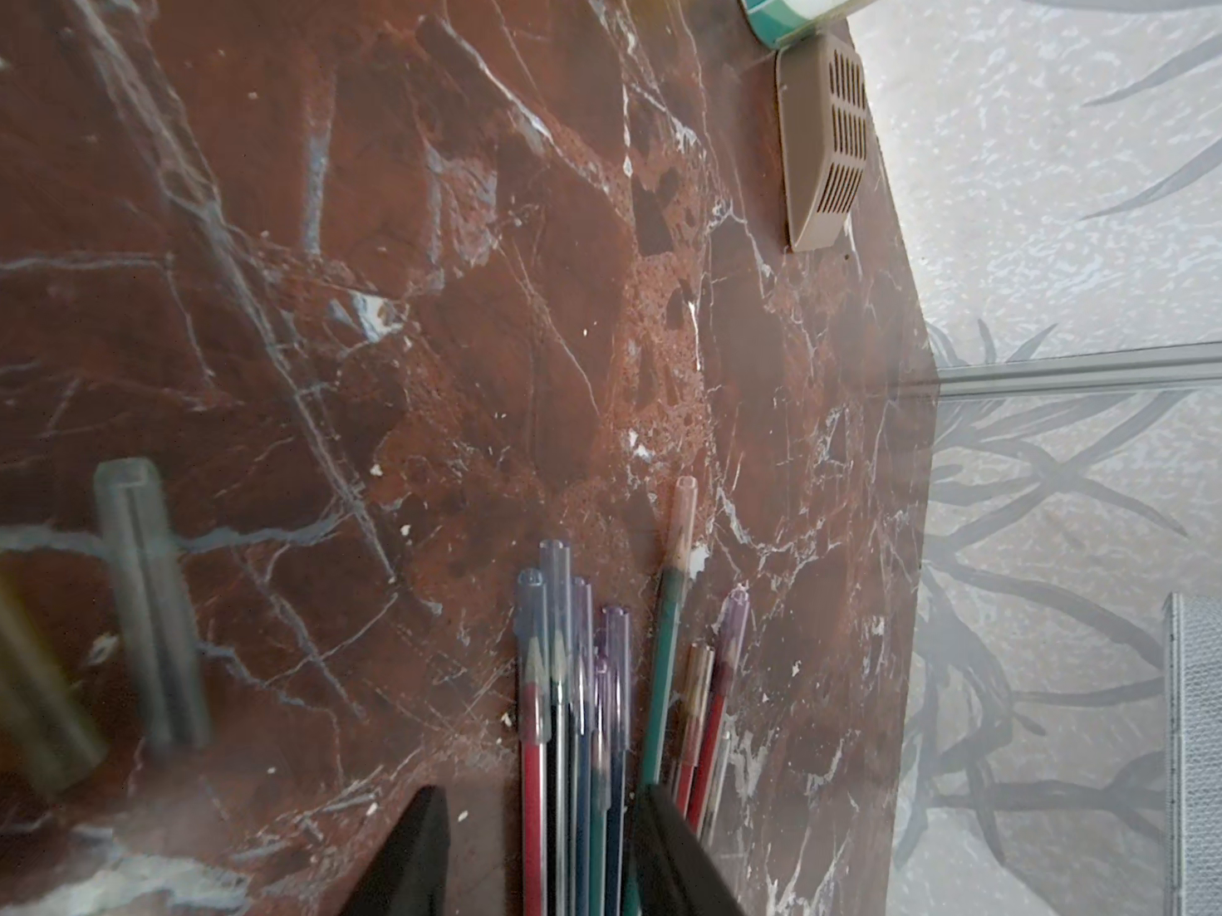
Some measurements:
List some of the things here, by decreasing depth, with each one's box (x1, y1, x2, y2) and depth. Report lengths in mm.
beige vented plastic box: [777, 34, 871, 252]; 282 mm
clear plastic cap: [718, 585, 750, 669]; 270 mm
clear plastic cap: [681, 642, 714, 767]; 240 mm
clear plastic cap: [665, 475, 697, 573]; 222 mm
clear plastic cap: [601, 605, 632, 752]; 191 mm
clear plastic cap: [591, 655, 616, 809]; 186 mm
clear plastic cap: [571, 576, 595, 735]; 175 mm
clear plastic cap: [541, 540, 575, 699]; 165 mm
clear plastic cap: [513, 568, 552, 744]; 162 mm
clear plastic cap: [93, 458, 212, 755]; 98 mm

